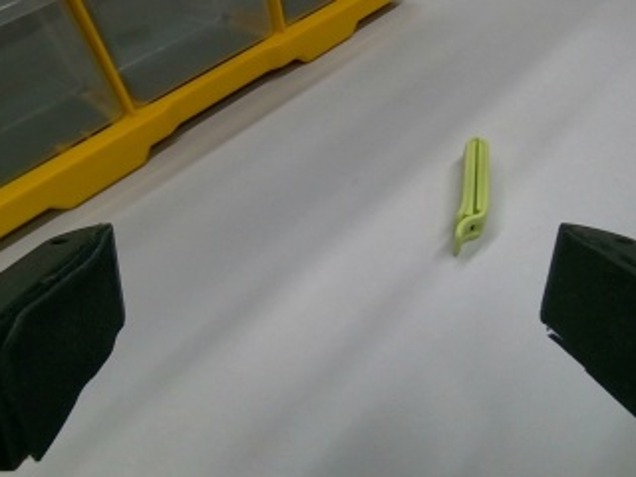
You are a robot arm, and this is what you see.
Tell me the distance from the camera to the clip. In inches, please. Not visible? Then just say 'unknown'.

Its depth is about 7.3 inches.

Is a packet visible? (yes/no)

no

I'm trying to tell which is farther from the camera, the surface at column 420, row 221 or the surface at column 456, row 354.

That would be the surface at column 420, row 221.

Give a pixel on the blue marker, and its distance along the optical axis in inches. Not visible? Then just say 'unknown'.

unknown

